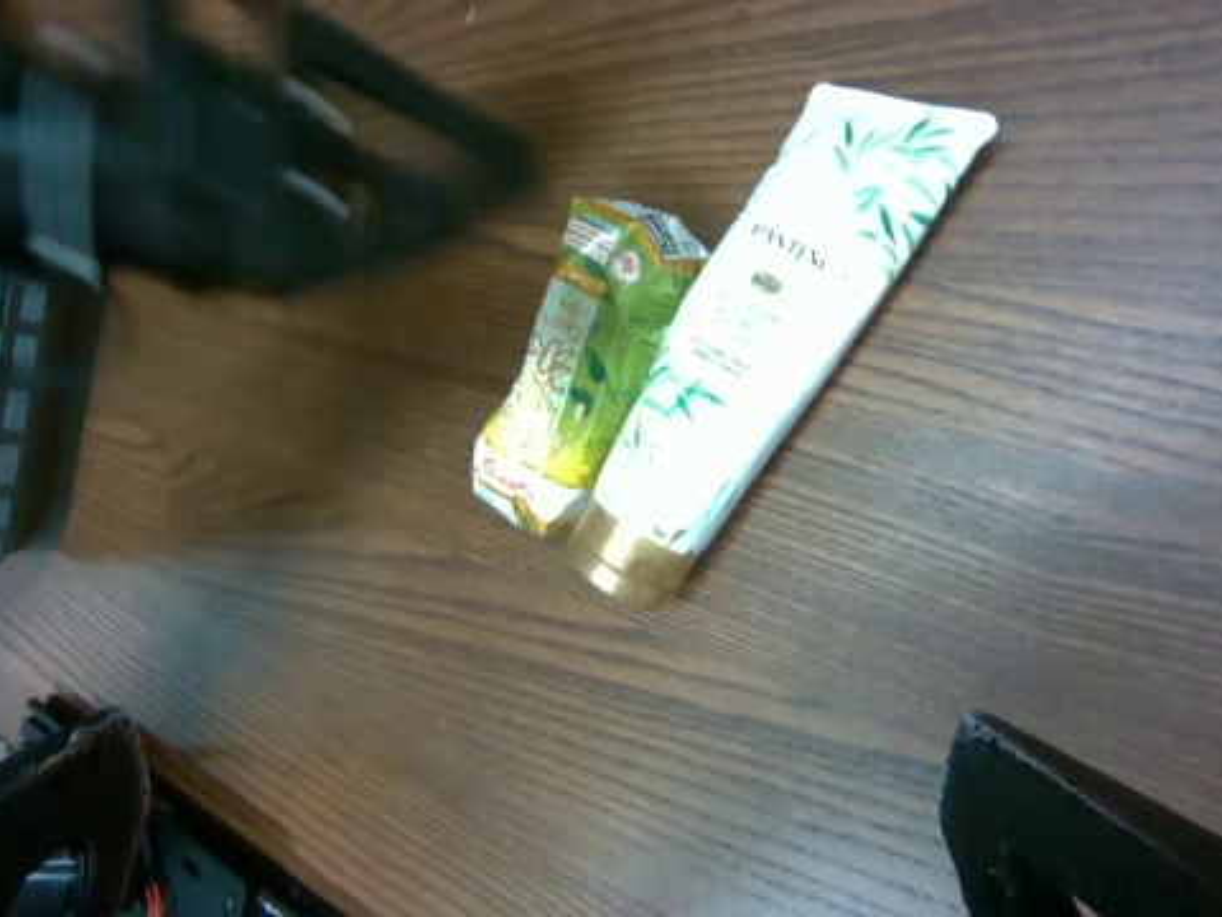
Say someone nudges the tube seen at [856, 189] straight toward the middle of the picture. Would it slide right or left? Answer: left
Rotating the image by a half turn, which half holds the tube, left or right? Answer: left
